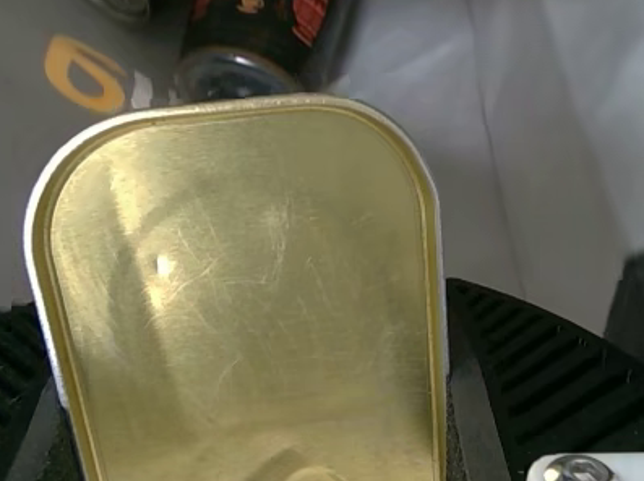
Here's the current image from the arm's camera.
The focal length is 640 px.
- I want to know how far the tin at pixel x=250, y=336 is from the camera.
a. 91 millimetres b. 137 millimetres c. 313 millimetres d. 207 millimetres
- a. 91 millimetres
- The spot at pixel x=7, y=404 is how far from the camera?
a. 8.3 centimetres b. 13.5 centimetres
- a. 8.3 centimetres
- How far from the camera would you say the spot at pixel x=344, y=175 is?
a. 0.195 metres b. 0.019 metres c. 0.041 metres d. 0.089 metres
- d. 0.089 metres
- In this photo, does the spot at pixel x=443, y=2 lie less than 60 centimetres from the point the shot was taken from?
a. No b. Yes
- b. Yes
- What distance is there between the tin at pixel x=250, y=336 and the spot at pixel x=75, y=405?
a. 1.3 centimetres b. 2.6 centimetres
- b. 2.6 centimetres
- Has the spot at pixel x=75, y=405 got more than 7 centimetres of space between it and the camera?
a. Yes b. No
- a. Yes
